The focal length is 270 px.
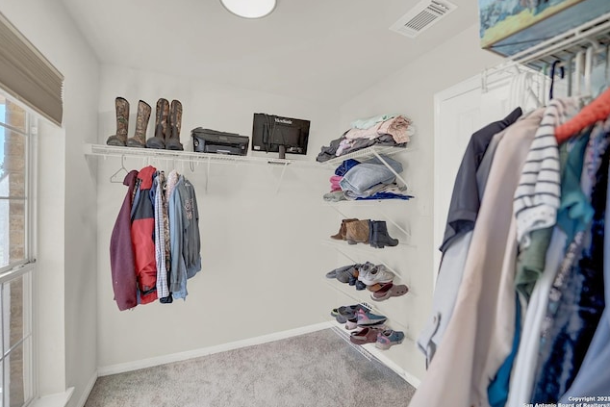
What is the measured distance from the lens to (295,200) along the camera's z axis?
2.69m

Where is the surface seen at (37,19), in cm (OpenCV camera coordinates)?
(-119, -81, 120)

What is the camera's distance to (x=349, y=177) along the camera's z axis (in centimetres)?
201

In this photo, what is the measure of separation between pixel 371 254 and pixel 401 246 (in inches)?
16.0

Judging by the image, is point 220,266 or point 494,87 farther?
point 220,266

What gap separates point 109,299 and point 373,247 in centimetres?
203

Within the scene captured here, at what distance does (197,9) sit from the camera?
1.45 meters

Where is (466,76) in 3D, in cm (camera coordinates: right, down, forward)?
(96, -75, 162)

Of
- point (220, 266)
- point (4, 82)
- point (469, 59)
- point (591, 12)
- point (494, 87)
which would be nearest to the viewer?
point (591, 12)

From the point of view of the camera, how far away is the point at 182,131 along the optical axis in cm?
225

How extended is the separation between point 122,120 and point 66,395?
1.61m

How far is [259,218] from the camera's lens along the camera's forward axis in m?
2.53

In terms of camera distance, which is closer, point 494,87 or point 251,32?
point 494,87

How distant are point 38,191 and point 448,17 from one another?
2387 mm

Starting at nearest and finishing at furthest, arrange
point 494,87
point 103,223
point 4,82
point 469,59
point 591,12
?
point 591,12
point 4,82
point 494,87
point 469,59
point 103,223

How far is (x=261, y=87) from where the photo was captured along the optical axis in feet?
7.94

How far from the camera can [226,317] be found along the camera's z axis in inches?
94.6

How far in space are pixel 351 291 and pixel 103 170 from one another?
232 cm

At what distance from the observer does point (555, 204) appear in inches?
20.0

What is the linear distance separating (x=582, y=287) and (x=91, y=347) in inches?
102

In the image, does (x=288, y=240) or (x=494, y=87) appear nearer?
(x=494, y=87)

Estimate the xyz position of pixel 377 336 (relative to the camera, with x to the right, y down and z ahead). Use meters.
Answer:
(0.52, 0.96, 1.96)

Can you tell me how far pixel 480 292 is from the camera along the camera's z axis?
616mm
